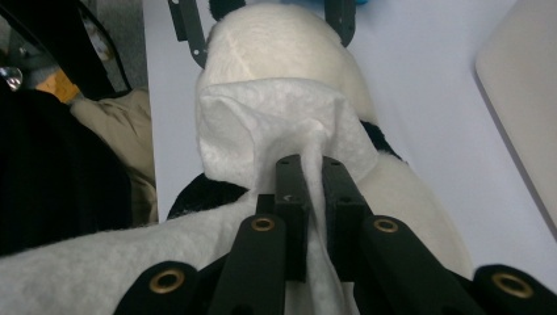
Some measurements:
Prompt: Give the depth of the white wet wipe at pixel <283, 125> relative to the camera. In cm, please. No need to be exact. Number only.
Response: 12

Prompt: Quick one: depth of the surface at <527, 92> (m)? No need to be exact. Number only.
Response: 0.22

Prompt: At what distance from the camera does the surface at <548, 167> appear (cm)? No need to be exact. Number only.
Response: 21

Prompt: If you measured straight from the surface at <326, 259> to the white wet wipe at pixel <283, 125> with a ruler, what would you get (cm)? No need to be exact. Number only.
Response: 6

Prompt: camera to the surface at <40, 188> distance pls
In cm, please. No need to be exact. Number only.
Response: 28

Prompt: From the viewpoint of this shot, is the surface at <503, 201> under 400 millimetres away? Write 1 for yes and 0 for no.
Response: 1

